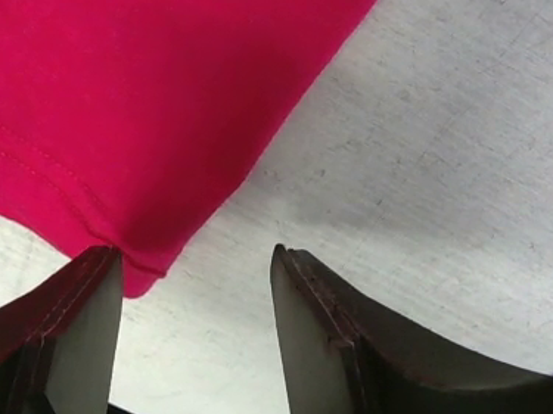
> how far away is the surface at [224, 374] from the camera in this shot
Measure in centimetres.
21.9 cm
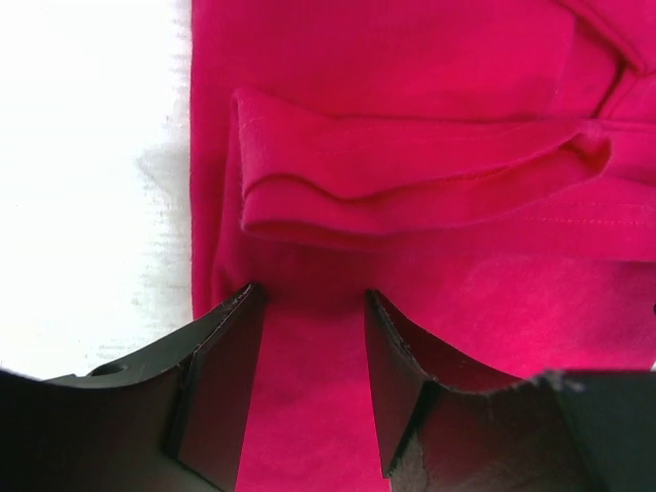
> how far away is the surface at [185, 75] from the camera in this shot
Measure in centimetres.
11.9 cm
